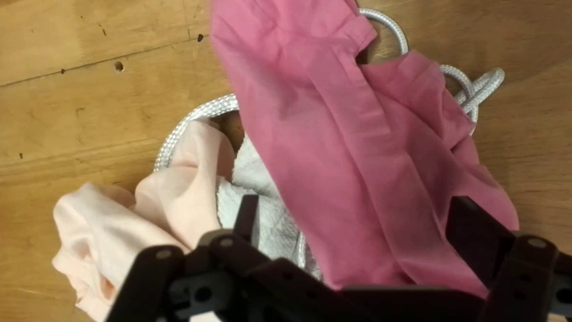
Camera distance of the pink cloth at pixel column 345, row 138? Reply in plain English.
It's 194 millimeters away.
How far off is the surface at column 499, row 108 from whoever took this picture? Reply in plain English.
The depth is 236 millimeters.
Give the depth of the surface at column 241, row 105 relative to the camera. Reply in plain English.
233 millimeters from the camera.
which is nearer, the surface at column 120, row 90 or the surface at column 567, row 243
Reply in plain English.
The surface at column 567, row 243, by the look of it.
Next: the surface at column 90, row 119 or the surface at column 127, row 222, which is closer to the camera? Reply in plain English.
The closer one is the surface at column 127, row 222.
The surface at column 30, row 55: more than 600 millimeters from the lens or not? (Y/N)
N
